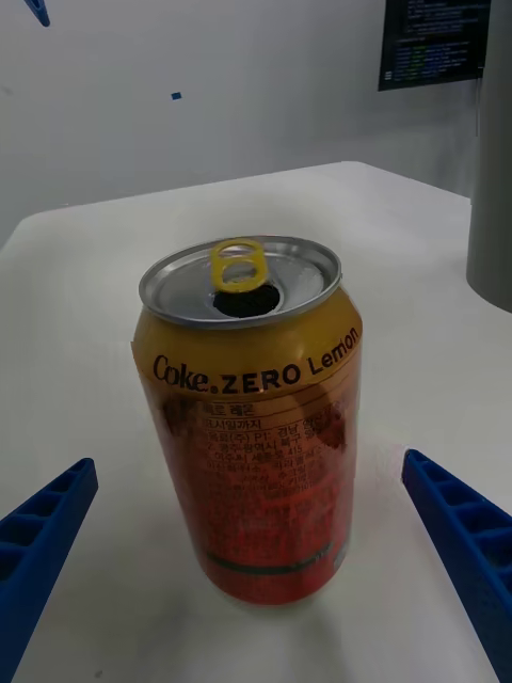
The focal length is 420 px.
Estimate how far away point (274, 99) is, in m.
1.399
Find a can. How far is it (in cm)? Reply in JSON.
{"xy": [251, 382], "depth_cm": 9.7}
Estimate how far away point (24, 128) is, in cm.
125.2
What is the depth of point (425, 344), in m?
0.293
